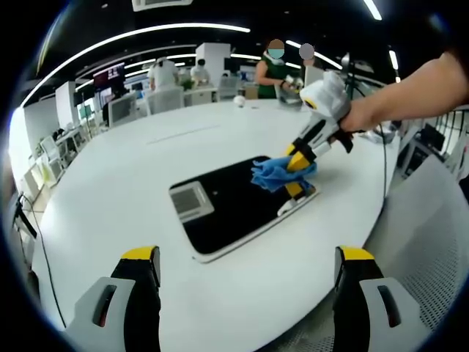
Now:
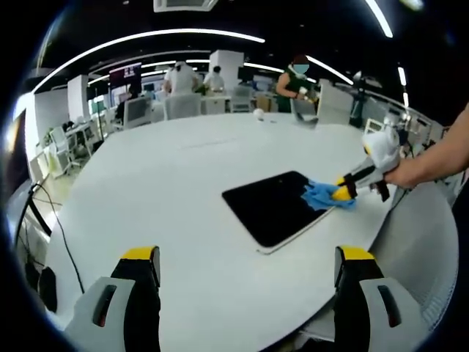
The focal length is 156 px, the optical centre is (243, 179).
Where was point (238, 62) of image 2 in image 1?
[225, 54]
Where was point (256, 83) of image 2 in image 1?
[245, 73]
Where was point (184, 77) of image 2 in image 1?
[166, 73]
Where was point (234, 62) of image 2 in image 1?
[221, 54]
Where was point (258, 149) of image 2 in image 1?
[228, 135]
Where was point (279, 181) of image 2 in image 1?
[242, 168]
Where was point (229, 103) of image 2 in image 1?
[215, 95]
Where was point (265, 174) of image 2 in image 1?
[227, 161]
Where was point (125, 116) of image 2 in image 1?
[110, 117]
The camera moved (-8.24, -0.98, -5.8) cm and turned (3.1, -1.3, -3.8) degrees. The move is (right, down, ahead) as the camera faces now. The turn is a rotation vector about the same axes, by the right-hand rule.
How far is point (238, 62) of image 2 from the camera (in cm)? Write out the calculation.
In image 1: (225, 54)
Lens distortion: too large to triangulate
Depth by eye: about 456.1 cm
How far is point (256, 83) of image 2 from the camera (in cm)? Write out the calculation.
In image 1: (245, 73)
Lens distortion: too large to triangulate
Depth by eye: about 512.4 cm
